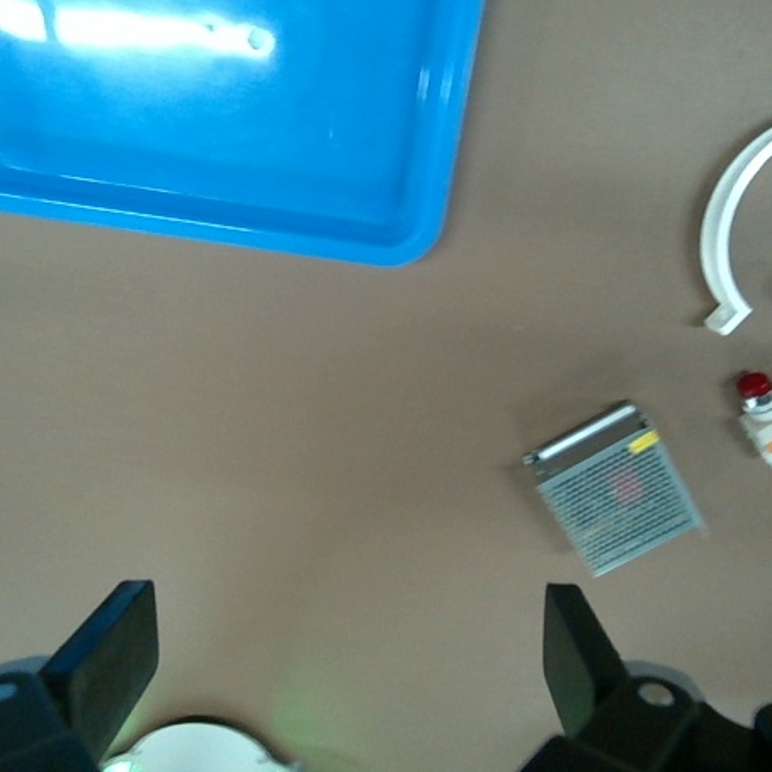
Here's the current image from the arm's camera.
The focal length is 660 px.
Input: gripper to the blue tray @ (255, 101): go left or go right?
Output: Left
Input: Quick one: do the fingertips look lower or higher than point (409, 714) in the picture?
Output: Higher
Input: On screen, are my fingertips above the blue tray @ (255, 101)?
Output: No
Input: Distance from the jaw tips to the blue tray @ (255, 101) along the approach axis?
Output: 29.7 cm
